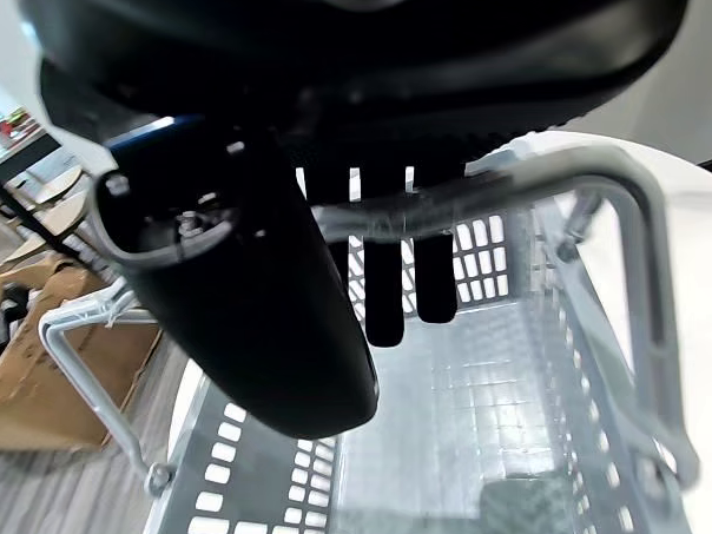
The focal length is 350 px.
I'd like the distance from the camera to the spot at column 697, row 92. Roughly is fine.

68 cm

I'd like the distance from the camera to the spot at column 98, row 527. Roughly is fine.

98 cm

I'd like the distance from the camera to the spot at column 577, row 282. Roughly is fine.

19 cm

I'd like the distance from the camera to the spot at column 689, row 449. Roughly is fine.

15 cm

